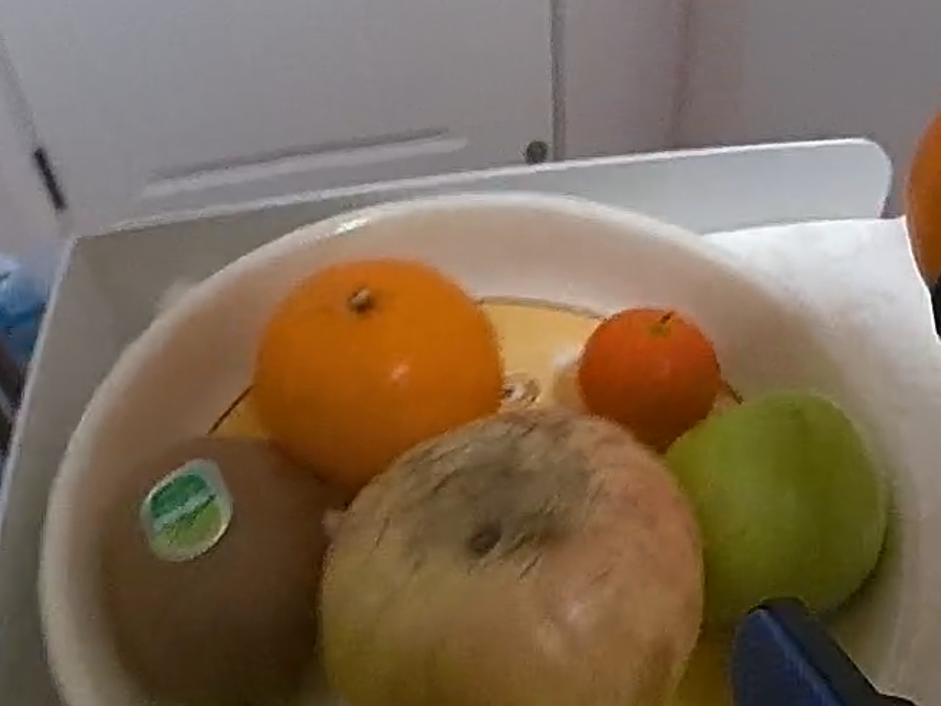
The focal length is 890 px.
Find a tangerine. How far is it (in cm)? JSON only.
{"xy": [372, 357], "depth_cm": 19.5}
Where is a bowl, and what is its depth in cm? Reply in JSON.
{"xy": [516, 246], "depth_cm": 25.4}
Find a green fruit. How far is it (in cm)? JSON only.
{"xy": [787, 493], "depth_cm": 15.5}
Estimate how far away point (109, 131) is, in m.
1.202
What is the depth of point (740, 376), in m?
0.225
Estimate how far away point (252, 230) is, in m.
0.263
